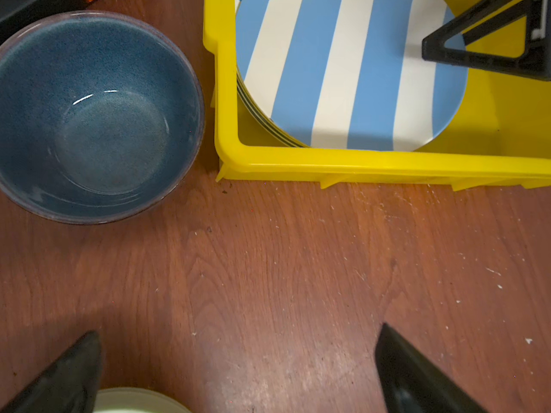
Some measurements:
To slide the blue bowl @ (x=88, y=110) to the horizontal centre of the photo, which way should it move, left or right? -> right
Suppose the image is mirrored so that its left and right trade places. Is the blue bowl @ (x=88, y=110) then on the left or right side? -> right
